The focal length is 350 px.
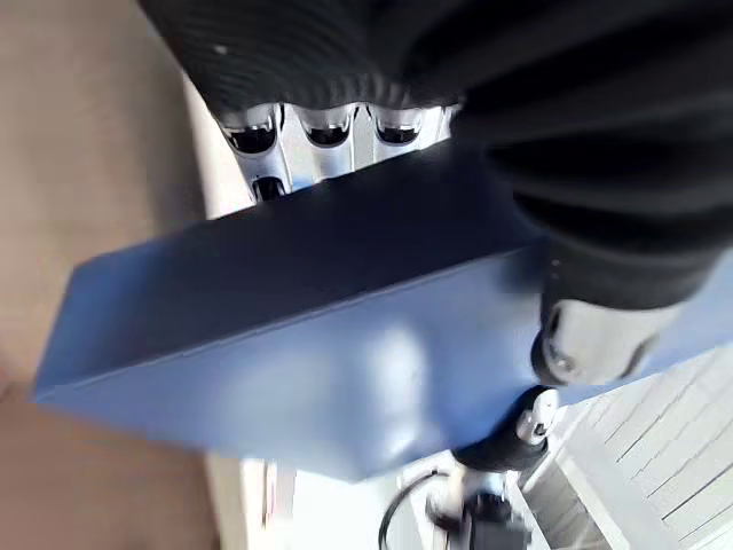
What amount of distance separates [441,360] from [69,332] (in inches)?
4.03

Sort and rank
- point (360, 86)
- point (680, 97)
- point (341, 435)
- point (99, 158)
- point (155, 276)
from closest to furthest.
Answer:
point (680, 97) → point (360, 86) → point (155, 276) → point (341, 435) → point (99, 158)

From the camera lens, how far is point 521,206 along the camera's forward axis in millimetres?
61

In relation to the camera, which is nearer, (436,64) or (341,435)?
(436,64)

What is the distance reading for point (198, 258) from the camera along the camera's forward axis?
0.301 ft

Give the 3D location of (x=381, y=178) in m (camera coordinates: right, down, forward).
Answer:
(0.001, -0.029, 0.096)

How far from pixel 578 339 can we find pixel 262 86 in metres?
0.082

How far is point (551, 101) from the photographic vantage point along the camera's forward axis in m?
0.041

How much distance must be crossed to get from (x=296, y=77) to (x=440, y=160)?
43mm

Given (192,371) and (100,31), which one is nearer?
(192,371)

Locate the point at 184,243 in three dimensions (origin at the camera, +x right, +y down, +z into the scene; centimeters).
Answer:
(-5.3, -1.1, 9.6)

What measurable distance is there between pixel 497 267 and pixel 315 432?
0.107 m

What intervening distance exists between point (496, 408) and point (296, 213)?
0.490 ft

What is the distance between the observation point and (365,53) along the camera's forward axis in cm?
5.4

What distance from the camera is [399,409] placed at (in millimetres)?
147

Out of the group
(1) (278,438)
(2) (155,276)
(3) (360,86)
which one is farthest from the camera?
(1) (278,438)

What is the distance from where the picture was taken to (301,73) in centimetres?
6.2

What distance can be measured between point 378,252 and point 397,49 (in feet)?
0.137

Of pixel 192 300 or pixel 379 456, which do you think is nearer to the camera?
pixel 192 300

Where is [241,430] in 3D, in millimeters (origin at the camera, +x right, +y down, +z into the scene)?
(-47, 50, 119)

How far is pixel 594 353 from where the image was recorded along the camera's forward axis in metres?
0.073

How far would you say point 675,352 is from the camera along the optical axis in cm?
17.0

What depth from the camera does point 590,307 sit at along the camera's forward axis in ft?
0.212
